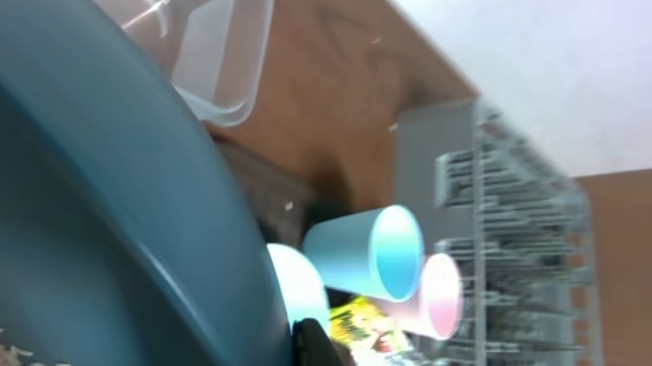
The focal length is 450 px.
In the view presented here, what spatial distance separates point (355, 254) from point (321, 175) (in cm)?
11.3

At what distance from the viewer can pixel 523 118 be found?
2.877 feet

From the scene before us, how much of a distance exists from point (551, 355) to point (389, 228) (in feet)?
1.793

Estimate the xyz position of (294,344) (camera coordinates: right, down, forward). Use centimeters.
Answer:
(-0.6, 2.9, 8.2)

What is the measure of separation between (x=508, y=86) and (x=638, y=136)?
322mm

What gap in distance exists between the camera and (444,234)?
19.15 inches

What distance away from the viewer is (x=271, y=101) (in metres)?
0.403

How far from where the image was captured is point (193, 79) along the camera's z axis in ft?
0.955

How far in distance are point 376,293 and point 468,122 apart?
24.1 cm

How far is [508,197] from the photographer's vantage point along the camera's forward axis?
2.508 ft

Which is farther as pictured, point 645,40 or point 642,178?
point 642,178

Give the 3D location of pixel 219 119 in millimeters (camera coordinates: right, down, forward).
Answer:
(-57, -34, 238)

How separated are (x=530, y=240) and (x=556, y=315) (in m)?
0.130

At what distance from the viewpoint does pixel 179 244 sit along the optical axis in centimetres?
5.6

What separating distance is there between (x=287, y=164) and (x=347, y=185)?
89 mm

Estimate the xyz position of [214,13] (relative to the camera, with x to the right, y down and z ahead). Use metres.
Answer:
(-0.076, -0.116, 0.300)

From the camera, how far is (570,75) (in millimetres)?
729

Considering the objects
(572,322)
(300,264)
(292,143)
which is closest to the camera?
(300,264)

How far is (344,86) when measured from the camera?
495mm

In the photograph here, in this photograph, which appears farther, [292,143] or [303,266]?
[292,143]

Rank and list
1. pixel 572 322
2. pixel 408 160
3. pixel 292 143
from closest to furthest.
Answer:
pixel 292 143
pixel 408 160
pixel 572 322

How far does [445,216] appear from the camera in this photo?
1.612 feet
